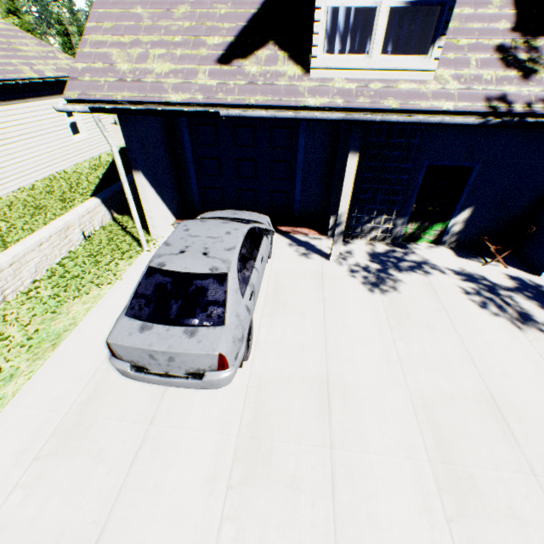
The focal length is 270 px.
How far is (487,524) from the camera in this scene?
3.02m

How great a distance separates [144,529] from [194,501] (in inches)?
21.0

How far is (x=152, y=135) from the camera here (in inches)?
277

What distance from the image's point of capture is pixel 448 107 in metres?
4.58

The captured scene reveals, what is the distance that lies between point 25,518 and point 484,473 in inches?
212

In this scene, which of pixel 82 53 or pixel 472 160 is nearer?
pixel 82 53

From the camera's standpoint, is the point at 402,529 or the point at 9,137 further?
the point at 9,137

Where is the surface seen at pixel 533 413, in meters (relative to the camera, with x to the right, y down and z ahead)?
(3.84, 2.08, 4.00)

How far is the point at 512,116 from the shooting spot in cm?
459

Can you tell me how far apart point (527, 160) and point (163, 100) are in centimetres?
793

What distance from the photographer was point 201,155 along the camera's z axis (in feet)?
27.1

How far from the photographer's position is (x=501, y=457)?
139 inches

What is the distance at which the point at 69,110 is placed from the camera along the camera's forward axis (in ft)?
16.8

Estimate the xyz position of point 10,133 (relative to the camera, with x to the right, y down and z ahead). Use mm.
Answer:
(-9752, -5154, 10148)

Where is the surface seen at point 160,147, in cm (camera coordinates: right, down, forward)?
(-306, -341, 745)

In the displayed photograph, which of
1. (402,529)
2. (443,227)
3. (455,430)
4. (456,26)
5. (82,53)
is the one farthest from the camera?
(443,227)

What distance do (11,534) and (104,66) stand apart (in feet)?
23.6

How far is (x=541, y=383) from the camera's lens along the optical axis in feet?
14.4

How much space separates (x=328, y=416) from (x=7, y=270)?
6825 mm

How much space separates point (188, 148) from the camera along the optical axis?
812 centimetres

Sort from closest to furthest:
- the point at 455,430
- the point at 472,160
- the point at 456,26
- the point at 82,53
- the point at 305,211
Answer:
the point at 455,430, the point at 456,26, the point at 82,53, the point at 472,160, the point at 305,211

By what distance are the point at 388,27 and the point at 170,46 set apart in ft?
13.2

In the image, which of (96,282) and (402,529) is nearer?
(402,529)
